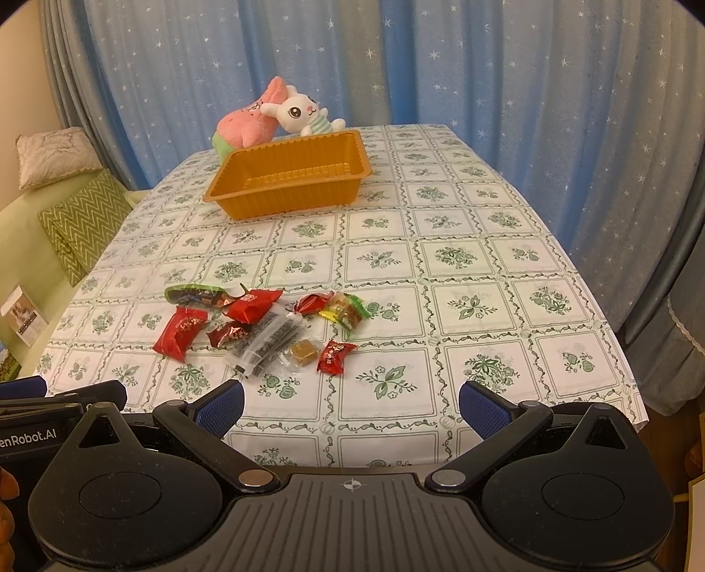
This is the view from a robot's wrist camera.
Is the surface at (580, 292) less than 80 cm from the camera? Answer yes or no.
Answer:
Yes
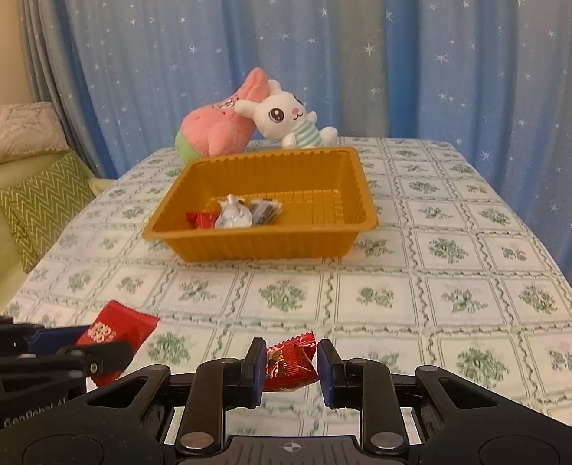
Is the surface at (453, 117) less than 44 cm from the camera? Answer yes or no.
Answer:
No
